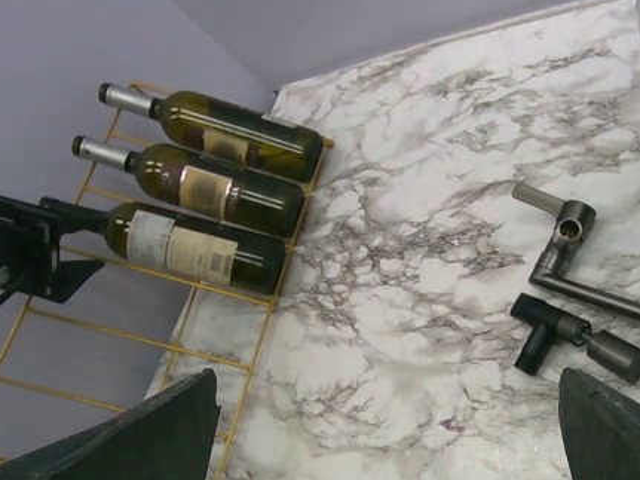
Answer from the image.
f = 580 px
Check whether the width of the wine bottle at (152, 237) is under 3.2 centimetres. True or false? False
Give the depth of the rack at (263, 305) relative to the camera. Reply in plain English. Estimated at 77 centimetres.
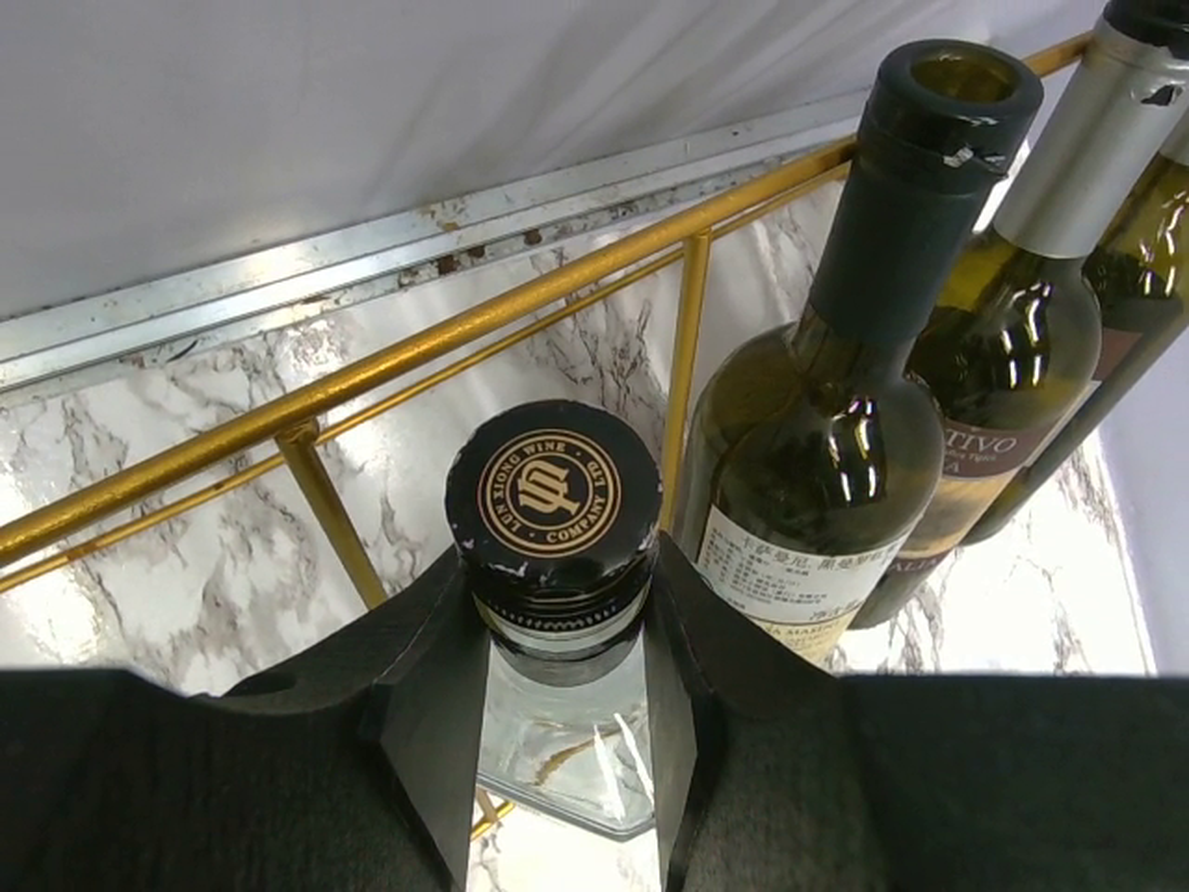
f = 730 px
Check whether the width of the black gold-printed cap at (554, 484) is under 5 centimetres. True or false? True
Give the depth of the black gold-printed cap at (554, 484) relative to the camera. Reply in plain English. Estimated at 10 centimetres.
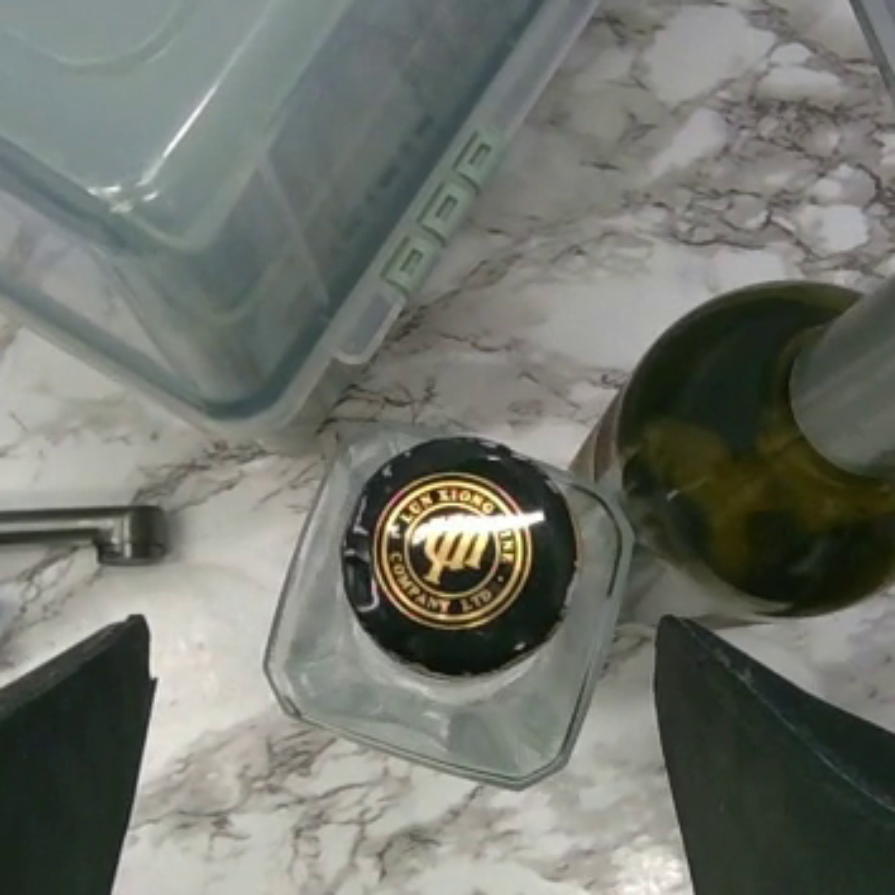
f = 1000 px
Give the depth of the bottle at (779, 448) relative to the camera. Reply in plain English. Estimated at 18 centimetres.
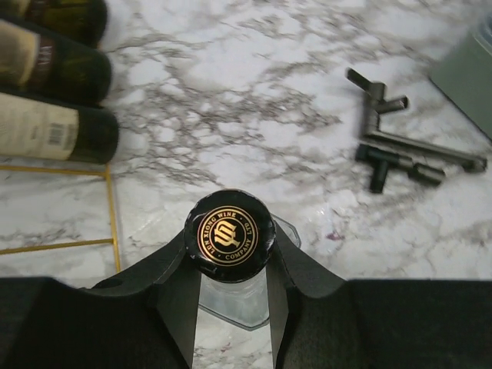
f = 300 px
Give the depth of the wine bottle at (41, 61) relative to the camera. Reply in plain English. Estimated at 31 centimetres.
